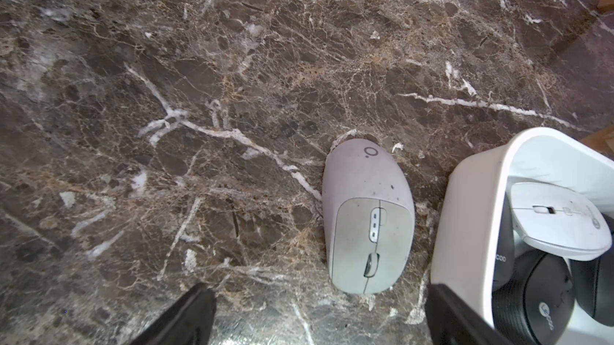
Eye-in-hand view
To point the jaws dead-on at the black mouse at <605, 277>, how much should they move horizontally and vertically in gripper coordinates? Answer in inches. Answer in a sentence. Go 10.3 inches right and 4.2 inches down.
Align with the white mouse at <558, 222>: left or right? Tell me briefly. Right, no doubt.
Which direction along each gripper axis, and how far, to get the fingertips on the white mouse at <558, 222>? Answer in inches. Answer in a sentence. Move the gripper 8.0 inches right, 2.1 inches down and 4.0 inches forward.
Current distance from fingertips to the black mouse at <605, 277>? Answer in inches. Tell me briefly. 11.7 inches, roughly.
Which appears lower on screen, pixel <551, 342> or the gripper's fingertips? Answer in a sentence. In the photo, pixel <551, 342> appears lower than the gripper's fingertips.
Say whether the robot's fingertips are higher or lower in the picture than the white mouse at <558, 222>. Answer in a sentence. The robot's fingertips are lower in the picture.
